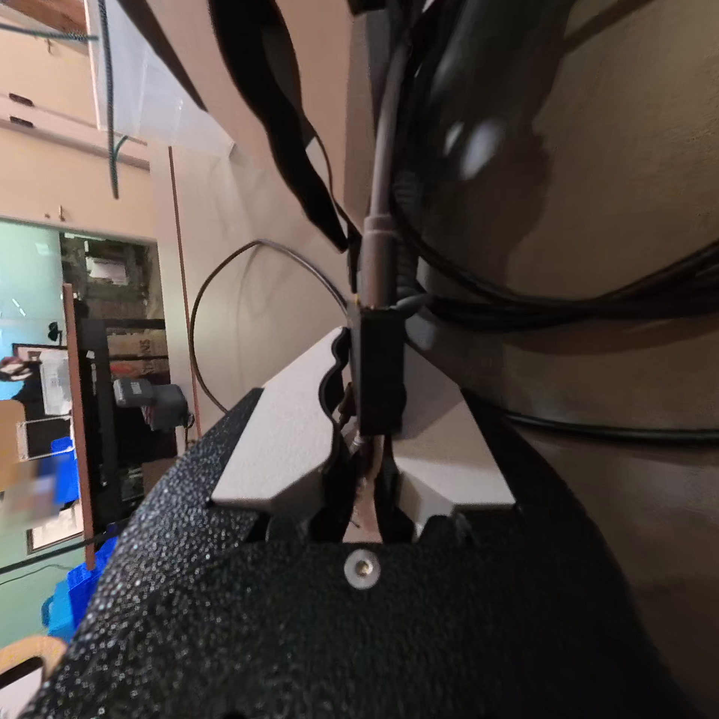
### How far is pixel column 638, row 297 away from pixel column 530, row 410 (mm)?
Approx. 49 mm.

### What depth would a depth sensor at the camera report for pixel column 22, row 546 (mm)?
Approx. 2531 mm.

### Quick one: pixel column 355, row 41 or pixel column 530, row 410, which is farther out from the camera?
Pixel column 530, row 410.

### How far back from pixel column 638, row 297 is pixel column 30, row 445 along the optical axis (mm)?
Approx. 1129 mm.

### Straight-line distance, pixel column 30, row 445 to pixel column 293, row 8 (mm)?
Approx. 1791 mm.

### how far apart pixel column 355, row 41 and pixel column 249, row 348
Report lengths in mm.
Approx. 262 mm.

